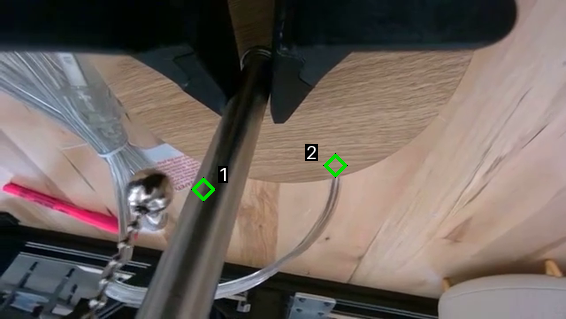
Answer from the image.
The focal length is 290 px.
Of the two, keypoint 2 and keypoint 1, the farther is keypoint 2.
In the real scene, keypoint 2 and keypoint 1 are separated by 8.4 centimetres, point to point.
